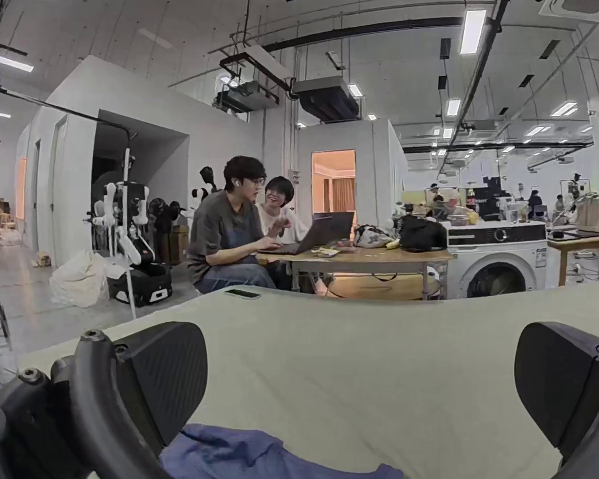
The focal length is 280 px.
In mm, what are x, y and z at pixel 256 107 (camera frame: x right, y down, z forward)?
(-1110, -3051, 6046)

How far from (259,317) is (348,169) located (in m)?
6.022

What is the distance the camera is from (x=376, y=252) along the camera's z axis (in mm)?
1384

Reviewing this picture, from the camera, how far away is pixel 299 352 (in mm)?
750

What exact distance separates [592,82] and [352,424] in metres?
7.757

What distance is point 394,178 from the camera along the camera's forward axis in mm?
6427

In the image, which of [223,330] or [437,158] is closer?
[223,330]

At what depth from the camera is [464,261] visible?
1.287m

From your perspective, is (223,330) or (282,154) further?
(282,154)

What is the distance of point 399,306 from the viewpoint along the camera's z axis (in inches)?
42.55

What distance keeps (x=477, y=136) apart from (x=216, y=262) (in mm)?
8742

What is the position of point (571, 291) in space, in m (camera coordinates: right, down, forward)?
(1.115, 0.293, 0.777)

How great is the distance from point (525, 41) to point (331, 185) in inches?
256.26

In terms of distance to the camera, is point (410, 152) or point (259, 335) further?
point (410, 152)

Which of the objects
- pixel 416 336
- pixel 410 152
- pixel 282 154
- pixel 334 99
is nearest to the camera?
pixel 416 336

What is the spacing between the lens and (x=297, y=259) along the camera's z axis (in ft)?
4.517

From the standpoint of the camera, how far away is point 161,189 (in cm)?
511.6

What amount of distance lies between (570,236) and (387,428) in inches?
59.52

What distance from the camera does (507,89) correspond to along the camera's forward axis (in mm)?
6000

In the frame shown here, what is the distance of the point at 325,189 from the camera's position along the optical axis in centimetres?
675.4

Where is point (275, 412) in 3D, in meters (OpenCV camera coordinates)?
(-0.062, 0.343, 0.493)

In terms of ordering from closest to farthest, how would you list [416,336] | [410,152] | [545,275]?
1. [416,336]
2. [545,275]
3. [410,152]

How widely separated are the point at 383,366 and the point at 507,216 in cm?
121.6
